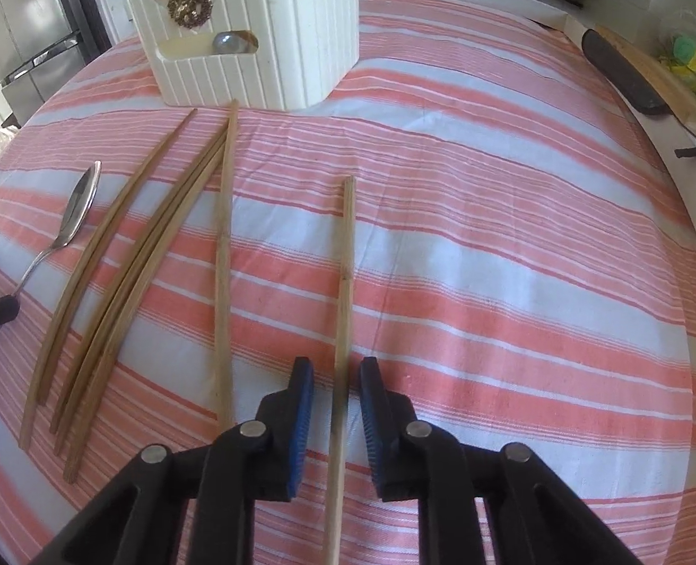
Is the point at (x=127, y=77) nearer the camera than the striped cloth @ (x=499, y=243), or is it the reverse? The striped cloth @ (x=499, y=243)
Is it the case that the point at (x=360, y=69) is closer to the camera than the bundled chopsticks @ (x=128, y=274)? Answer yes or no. No
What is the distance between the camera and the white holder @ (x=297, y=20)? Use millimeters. 146 millimeters
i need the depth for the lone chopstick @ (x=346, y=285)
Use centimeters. 14.3 centimeters
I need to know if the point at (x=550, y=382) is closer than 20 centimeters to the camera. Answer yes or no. Yes
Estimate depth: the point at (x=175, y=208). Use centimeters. 16.4 centimeters
